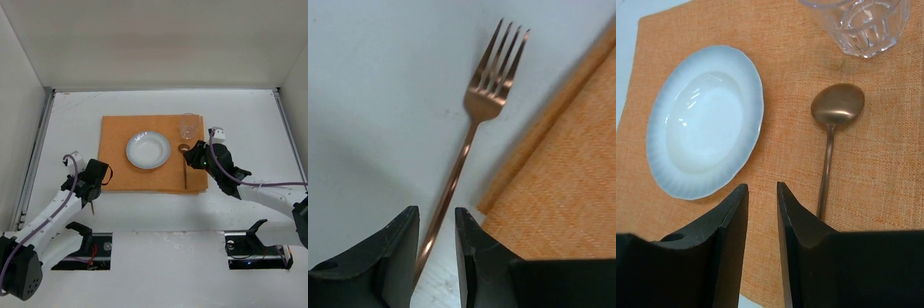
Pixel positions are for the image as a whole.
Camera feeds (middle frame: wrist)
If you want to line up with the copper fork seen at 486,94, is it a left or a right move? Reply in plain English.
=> Hmm, right.
